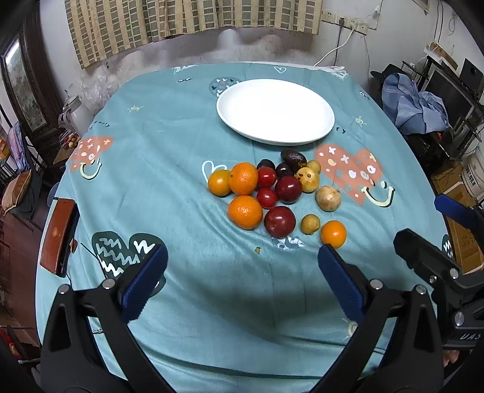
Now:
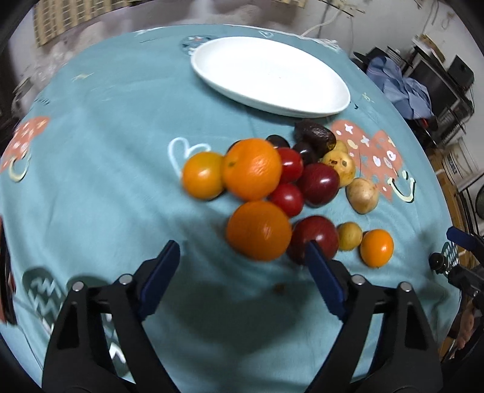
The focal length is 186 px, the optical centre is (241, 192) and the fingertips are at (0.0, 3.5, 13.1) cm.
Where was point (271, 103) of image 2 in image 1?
[266, 139]
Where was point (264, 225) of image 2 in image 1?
[244, 208]
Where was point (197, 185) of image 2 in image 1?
[215, 187]
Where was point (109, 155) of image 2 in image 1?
[165, 169]
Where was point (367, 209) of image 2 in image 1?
[329, 207]
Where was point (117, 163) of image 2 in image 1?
[170, 174]
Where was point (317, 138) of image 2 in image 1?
[291, 160]
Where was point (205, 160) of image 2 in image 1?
[220, 173]
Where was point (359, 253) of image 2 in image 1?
[320, 237]
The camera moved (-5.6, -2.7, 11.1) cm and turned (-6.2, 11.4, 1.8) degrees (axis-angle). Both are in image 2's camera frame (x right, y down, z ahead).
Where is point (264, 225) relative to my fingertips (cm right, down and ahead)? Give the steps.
Match in image 1: (244, 208)
Lens distortion: small
With the camera's turn undone = (244, 208) rotated by (6.2, -11.4, -1.8) degrees = (207, 188)
Parallax in x = 207 - 264 = -57 px
Pixels from centre = 207 - 241 = -34 px
Depth = (focal length * move right - pixels from centre * move ahead) / parallax = (186 * (-5.6) - (-34) * 11.1) / (-57) = (-1041.6 - (-377.4)) / (-57) = -664.2 / (-57) = 11.7 cm
Right of the camera = (x - centre x) * depth / focal length = (264 - 241) * 11.7 / 186 = 1.4 cm
Down from the camera = (y - centre y) * depth / focal length = (225 - 192) * 11.7 / 186 = 2.1 cm
Offset = (right, down, depth) - fingertips = (1.4, 2.1, 11.7) - (0.0, 3.5, 13.1) = (1.4, -1.4, -1.4) cm
Would the fingertips close on that exact spot? maybe
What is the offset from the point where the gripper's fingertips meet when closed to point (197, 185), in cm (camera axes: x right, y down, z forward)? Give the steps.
Match in image 1: (215, 187)
Lens distortion: small
With the camera's turn undone = (215, 187) rotated by (6.2, -11.4, -1.8) degrees = (175, 167)
Parallax in x = 175 - 197 = -22 px
Pixels from centre = 175 - 241 = -66 px
Depth = (focal length * move right - pixels from centre * move ahead) / parallax = (186 * (-5.6) - (-66) * 11.1) / (-22) = (-1041.6 - (-732.6)) / (-22) = -309 / (-22) = 14.0 cm
Right of the camera = (x - centre x) * depth / focal length = (197 - 241) * 14.0 / 186 = -3.3 cm
Down from the camera = (y - centre y) * depth / focal length = (185 - 192) * 14.0 / 186 = -0.5 cm
Offset = (right, down, depth) - fingertips = (-3.3, -0.5, 14.0) - (0.0, 3.5, 13.1) = (-3.3, -4.0, 0.9) cm
Would the fingertips close on that exact spot? no
